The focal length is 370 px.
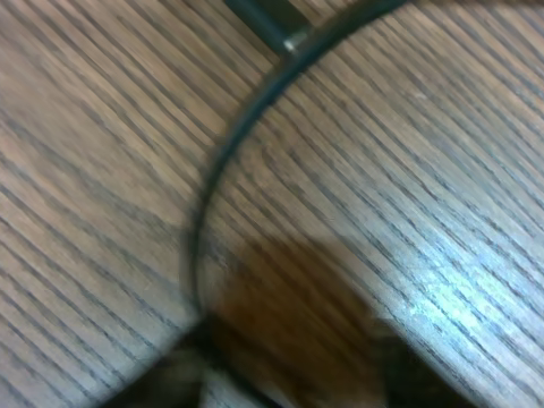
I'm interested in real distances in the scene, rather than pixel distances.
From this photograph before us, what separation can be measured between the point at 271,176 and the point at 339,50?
0.039 meters

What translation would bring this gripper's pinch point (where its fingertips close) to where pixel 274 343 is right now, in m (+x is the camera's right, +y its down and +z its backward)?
(-0.005, 0.004, -0.006)

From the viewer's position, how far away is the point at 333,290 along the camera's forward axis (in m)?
0.100

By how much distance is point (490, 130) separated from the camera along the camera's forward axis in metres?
0.097

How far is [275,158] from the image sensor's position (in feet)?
0.333

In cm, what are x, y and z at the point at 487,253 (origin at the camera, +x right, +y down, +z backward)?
(5.9, 1.3, -9.6)

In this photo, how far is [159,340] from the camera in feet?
0.344

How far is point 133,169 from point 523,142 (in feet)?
0.355

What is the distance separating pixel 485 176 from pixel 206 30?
0.285 ft

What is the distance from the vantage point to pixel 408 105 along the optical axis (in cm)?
9.9

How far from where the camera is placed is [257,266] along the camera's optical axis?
0.101 metres

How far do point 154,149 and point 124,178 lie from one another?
1.2 cm

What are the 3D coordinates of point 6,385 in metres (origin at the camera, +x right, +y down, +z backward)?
(-0.074, 0.051, -0.108)

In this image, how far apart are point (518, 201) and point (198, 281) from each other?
91mm

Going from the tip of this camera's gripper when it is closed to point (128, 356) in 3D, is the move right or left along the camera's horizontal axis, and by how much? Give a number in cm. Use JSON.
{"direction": "left", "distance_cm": 4.6}

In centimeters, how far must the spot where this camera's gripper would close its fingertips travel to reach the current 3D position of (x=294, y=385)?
1.7

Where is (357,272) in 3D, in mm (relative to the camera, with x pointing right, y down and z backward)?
(23, 19, -99)

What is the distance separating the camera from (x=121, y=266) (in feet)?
0.346

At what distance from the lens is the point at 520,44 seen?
0.096 meters

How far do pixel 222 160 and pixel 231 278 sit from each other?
0.106 feet

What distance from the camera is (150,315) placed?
0.105 metres
